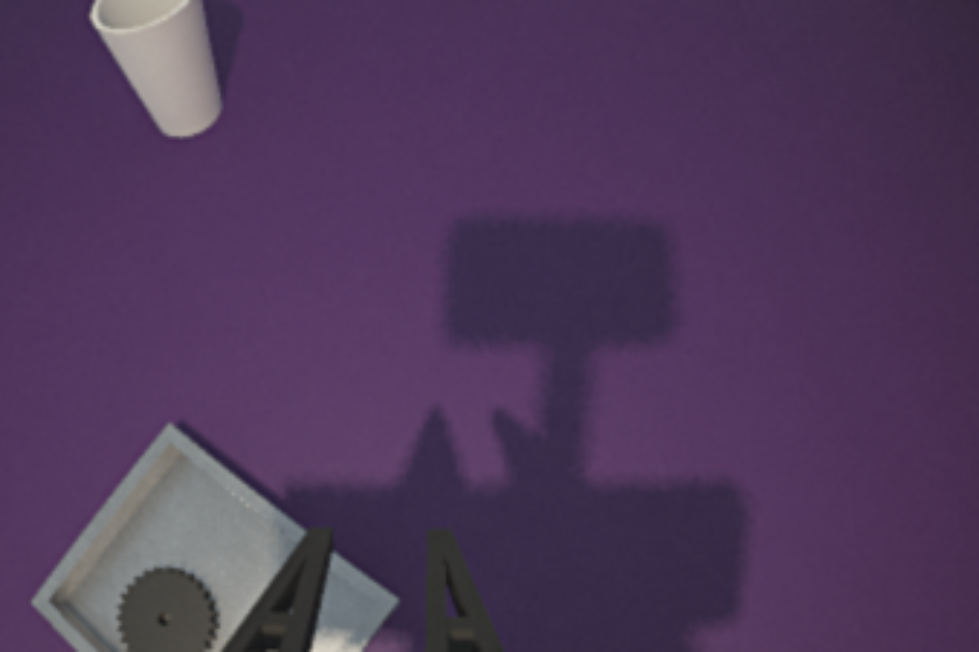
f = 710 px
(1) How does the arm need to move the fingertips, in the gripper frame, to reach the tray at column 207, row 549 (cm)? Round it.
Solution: left by 10; down by 12; forward by 17
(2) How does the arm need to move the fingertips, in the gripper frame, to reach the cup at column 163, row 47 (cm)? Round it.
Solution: left by 14; up by 13; forward by 28
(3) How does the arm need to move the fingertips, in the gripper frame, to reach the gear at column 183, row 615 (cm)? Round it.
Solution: left by 11; down by 14; forward by 14
